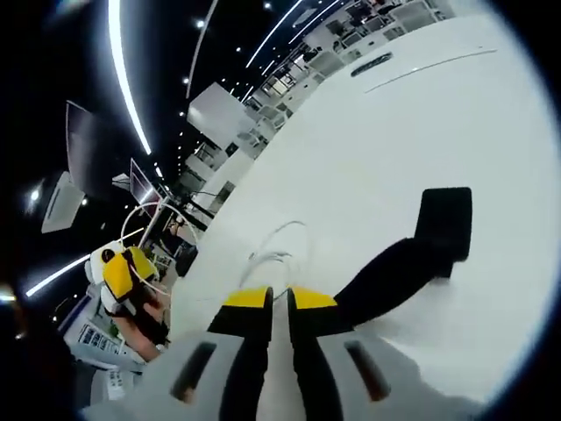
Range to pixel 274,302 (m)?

0.138 m

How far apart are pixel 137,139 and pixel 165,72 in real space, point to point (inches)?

61.1 in

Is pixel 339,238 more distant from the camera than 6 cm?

yep

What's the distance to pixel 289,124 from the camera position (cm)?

59.4 cm

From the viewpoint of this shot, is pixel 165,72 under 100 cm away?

nope

